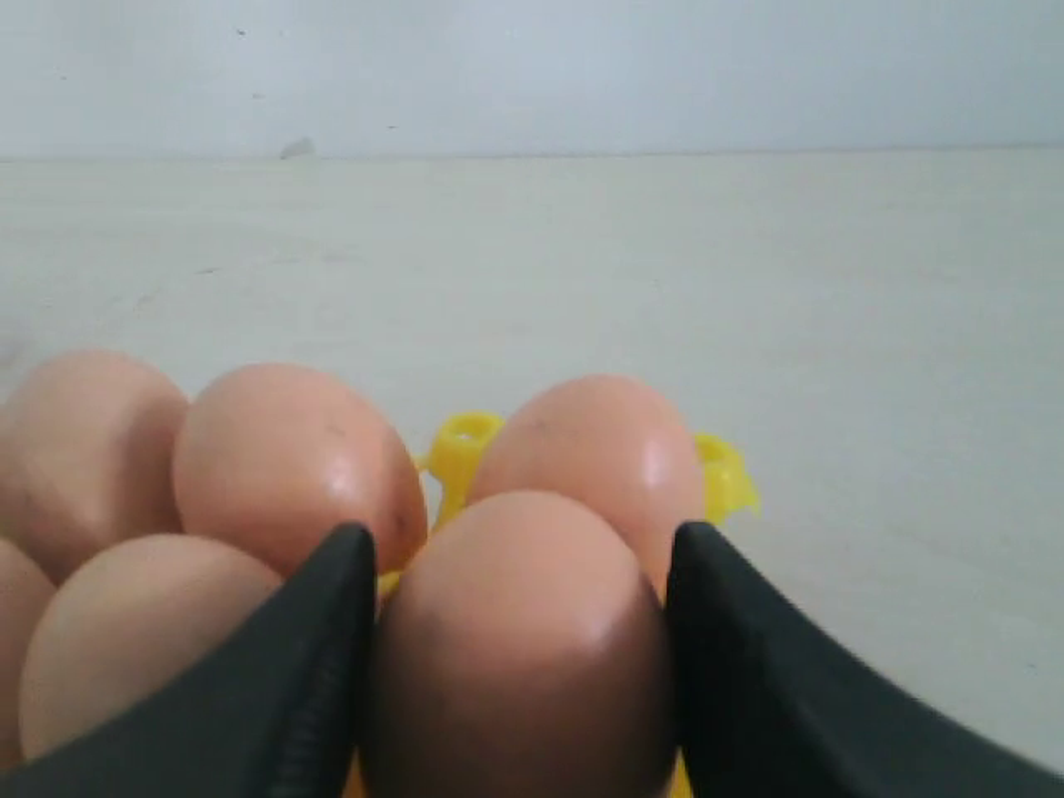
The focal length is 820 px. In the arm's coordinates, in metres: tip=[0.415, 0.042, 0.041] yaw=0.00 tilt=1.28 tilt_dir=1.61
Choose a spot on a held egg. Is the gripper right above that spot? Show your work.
Held egg: pixel (519, 667)
Spot straight below the gripper: (525, 584)
Gap right in the picture: about 0.001 m
Gap up in the picture: about -0.024 m
Picture right, in the arm's axes = (cos(yaw), sin(yaw)) = (cos(0.00), sin(0.00)) = (1.000, 0.000)
Picture up, in the arm's axes = (-sin(yaw), cos(yaw)) = (0.000, 1.000)
Move = gap right * picture right + gap up * picture up = 0.001 * (1.000, 0.000) + (-0.024) * (0.000, 1.000) = (0.001, -0.024) m
New position = tip + move = (0.415, 0.042) + (0.001, -0.024) = (0.416, 0.018) m
Distance to move = sqrt(0.001^2 + (-0.024)^2) = 0.024 m
Lined up (within 0.02 m)? 0.024 >= 0.02, so no
